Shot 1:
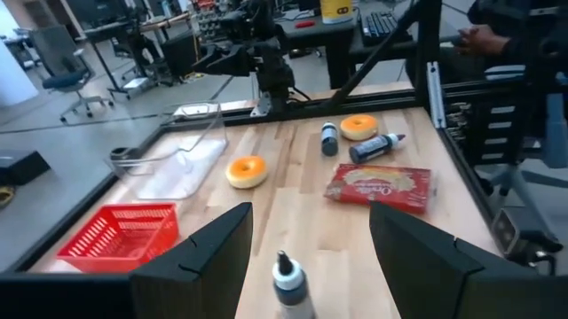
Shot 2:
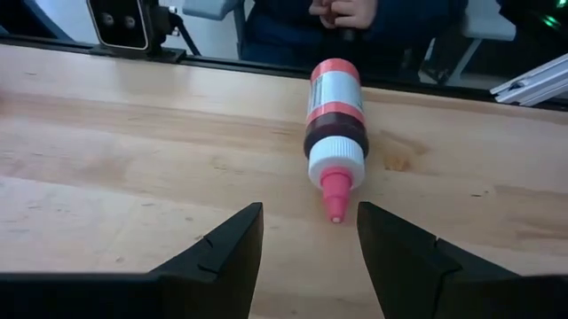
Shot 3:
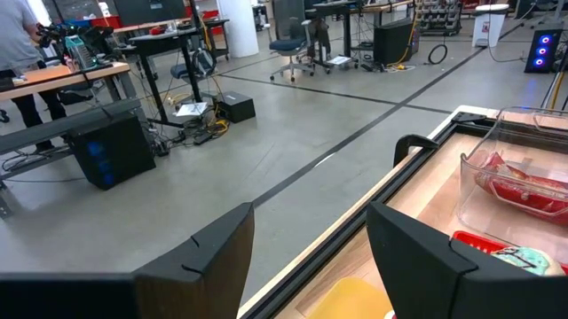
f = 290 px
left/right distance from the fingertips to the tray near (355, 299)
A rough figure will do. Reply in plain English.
The left-right offset of the tray near (355, 299) with respect to the end effector is 55mm right.
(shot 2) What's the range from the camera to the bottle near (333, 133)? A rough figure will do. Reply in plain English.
The bottle near (333, 133) is at a depth of 143mm.
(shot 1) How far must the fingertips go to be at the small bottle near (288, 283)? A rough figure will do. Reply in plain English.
From the end effector fingertips to the small bottle near (288, 283) it is 190mm.
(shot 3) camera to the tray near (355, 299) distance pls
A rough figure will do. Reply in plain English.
The camera is separated from the tray near (355, 299) by 274mm.
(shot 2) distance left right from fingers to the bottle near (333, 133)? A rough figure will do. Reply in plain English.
The off-center distance of the bottle near (333, 133) from the gripper centerline is 13mm right.
